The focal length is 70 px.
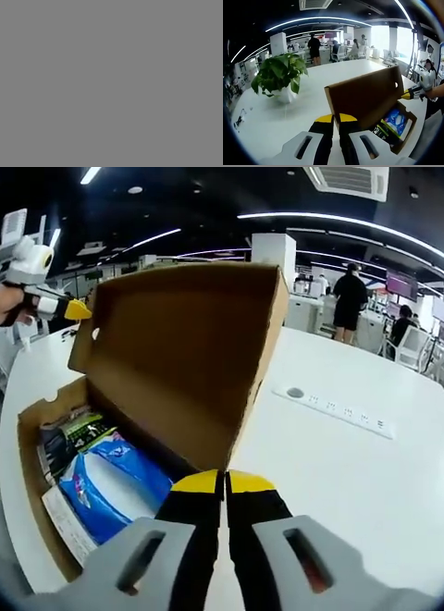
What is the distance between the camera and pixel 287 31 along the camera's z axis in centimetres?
353.4

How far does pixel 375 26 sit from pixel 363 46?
319.0cm

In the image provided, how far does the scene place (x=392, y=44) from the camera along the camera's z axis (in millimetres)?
3196

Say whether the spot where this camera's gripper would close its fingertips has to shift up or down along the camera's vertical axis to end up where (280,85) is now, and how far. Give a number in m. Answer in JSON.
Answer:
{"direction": "up", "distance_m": 0.033}

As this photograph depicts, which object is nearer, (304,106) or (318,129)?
(318,129)

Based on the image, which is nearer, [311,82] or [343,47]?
[311,82]

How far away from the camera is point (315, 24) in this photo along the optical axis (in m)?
3.950

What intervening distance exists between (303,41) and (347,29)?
12.766 ft

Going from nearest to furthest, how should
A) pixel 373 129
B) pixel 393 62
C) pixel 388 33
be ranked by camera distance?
pixel 373 129 → pixel 393 62 → pixel 388 33

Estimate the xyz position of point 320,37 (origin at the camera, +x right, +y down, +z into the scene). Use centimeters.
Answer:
(-138.5, -387.7, 536.2)

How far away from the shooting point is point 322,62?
2.952m

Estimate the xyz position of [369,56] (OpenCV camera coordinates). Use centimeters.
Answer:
(231.7, -172.8, 443.6)

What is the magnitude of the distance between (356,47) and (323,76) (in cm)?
279.3

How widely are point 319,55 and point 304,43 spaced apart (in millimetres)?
4071

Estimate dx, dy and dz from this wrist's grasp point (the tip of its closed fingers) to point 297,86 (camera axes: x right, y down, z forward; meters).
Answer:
(-0.177, -0.031, 0.180)

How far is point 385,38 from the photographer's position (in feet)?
11.334

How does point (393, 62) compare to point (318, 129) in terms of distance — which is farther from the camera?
point (393, 62)

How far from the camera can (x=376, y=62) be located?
11.453 ft

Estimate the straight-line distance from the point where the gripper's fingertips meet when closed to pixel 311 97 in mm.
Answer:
340

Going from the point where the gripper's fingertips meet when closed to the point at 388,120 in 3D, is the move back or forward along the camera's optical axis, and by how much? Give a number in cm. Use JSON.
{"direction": "forward", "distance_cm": 6.2}

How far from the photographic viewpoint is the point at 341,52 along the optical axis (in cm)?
263.8

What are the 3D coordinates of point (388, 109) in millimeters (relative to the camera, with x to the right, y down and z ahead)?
(204, 110, 218)

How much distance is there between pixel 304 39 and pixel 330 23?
270.5cm

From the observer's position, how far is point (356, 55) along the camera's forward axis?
2989 mm

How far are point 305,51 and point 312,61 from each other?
1.790 feet

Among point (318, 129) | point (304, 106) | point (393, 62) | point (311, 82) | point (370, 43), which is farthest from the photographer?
point (370, 43)

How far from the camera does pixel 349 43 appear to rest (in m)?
3.520
